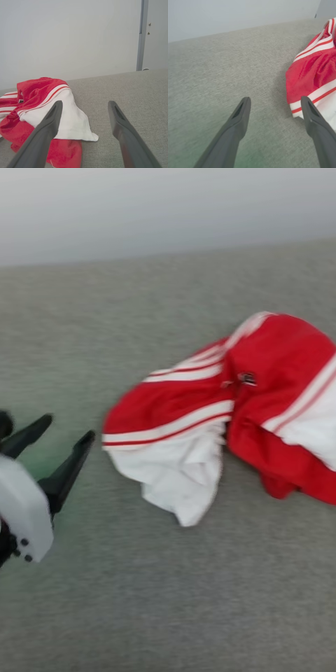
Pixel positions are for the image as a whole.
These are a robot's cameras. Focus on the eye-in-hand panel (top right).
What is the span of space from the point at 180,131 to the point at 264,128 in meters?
0.087

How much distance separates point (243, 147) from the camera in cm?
13.5

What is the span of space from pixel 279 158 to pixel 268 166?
14 mm

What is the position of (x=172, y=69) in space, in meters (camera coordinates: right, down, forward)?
(-0.116, -0.022, 0.208)

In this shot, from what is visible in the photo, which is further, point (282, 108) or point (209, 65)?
point (209, 65)

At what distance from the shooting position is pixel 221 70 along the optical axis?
205 mm

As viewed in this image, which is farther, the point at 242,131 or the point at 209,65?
the point at 209,65

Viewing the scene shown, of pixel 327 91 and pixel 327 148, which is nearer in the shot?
pixel 327 148

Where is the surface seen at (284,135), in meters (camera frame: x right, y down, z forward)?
(0.036, 0.059, 0.142)

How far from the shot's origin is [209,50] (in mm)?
238

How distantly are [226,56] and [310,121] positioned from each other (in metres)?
0.188

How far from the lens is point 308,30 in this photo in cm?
31.3

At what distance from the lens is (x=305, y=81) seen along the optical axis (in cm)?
14.2

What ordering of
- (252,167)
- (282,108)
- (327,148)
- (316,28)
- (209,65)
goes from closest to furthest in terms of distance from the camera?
(327,148) < (252,167) < (282,108) < (209,65) < (316,28)

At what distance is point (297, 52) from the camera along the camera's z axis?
243 mm

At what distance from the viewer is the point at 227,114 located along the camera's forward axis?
6.21 inches

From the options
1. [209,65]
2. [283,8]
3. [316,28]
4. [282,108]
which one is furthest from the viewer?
[283,8]

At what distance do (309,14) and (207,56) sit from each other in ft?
1.697

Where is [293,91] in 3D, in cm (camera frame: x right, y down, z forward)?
(4.8, 0.9, 14.4)

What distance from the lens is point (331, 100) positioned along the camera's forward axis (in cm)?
13.2

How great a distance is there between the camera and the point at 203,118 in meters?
0.155

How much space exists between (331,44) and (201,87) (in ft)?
0.642

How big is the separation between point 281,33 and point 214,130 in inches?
9.92
